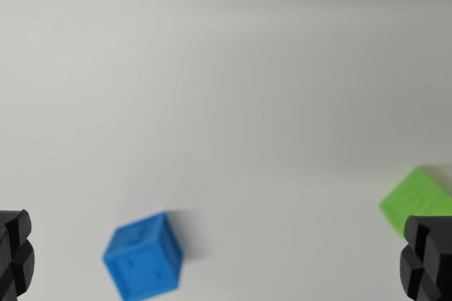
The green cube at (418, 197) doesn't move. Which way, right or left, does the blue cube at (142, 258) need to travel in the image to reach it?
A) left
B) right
B
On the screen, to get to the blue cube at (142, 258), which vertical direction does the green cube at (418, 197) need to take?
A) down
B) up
A
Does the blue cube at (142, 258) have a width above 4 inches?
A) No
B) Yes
A
